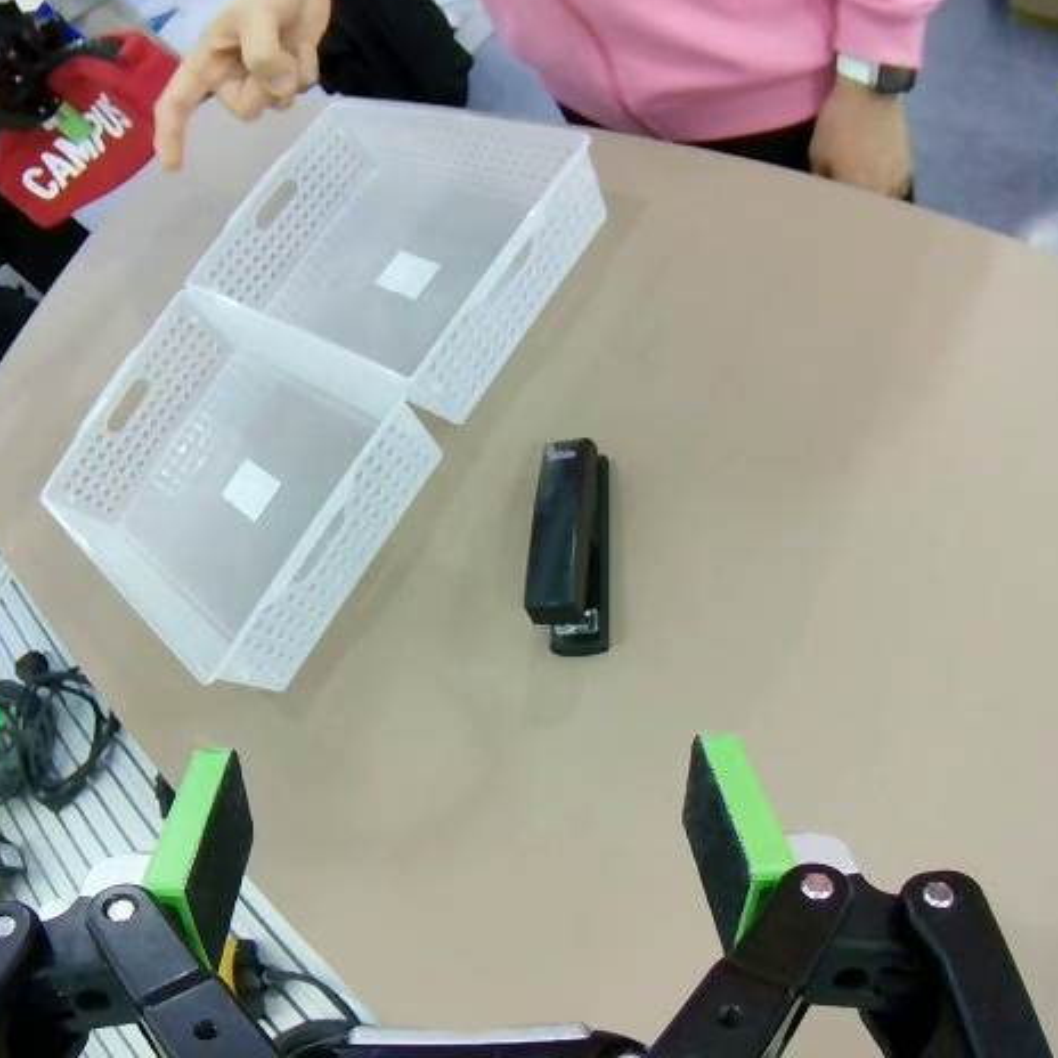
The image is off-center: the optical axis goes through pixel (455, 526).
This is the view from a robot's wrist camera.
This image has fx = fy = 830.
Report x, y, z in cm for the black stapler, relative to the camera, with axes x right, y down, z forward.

(5.7, 2.7, 41.1)

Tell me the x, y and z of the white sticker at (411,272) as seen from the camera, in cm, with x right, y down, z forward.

(-3.5, -19.9, 63.2)

